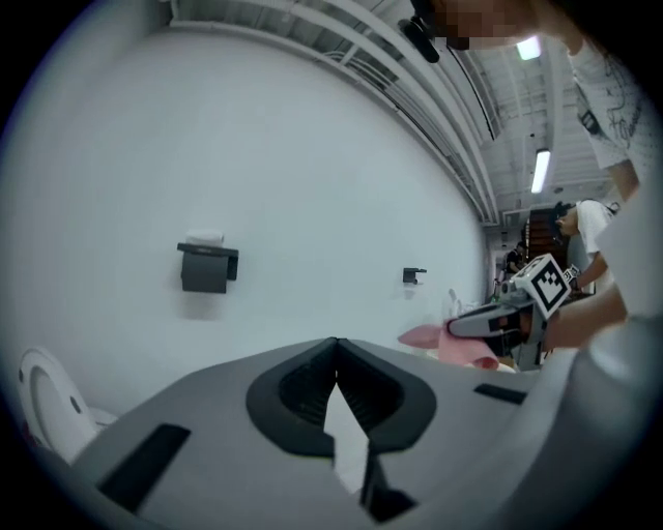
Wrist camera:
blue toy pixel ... Not visible.
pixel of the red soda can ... Not in frame.
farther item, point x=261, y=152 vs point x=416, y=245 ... point x=416, y=245
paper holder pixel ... x=208, y=267
